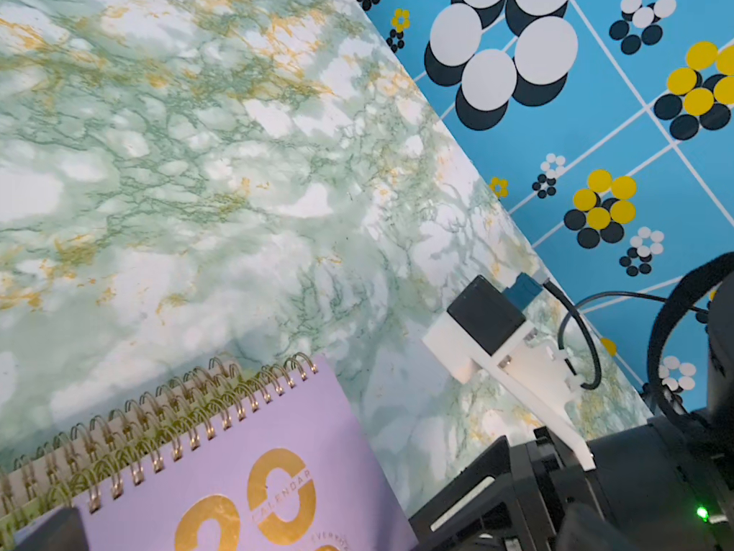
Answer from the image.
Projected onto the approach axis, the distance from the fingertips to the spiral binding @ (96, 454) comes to 9 centimeters.
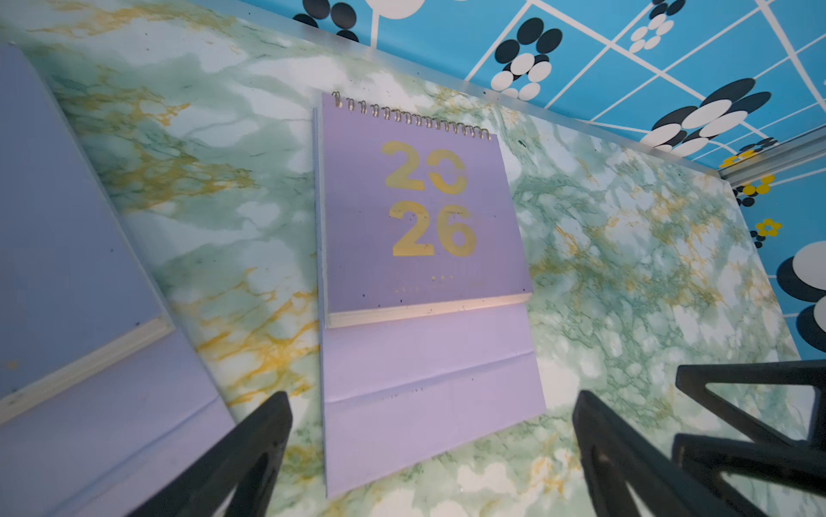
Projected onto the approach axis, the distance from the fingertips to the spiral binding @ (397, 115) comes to 17 centimeters.
